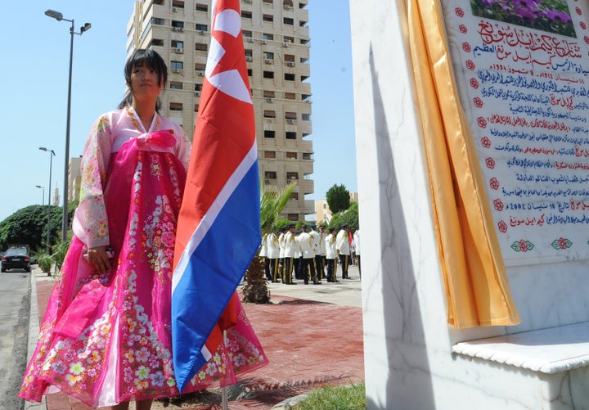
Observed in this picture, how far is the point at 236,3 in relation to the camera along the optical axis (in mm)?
2490

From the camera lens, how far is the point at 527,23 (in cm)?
258

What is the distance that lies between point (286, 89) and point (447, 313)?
48485 millimetres

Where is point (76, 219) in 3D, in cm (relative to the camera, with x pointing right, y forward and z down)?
(-104, 229, 7)

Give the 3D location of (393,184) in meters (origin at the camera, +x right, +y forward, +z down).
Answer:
(0.52, 2.49, -0.11)

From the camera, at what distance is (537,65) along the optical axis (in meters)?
2.54

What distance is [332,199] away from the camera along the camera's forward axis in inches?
2045

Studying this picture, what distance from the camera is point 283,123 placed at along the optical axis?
48406mm

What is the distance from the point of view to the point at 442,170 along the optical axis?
2146mm

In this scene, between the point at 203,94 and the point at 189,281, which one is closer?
the point at 189,281

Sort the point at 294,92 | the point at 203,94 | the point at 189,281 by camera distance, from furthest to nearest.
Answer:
the point at 294,92
the point at 203,94
the point at 189,281

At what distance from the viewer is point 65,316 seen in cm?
205

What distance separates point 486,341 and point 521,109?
3.87ft

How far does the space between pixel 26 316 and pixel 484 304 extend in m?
9.03

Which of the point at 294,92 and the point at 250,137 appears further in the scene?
the point at 294,92

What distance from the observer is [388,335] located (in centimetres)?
250

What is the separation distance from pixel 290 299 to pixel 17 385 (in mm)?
6133

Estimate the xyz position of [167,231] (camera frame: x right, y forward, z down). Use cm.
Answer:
(-60, 225, 12)

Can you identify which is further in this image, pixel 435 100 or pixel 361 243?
pixel 361 243

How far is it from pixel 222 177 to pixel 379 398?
143cm

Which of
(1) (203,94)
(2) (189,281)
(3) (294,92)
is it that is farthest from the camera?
(3) (294,92)

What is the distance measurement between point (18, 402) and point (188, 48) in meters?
45.8

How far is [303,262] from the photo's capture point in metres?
14.8
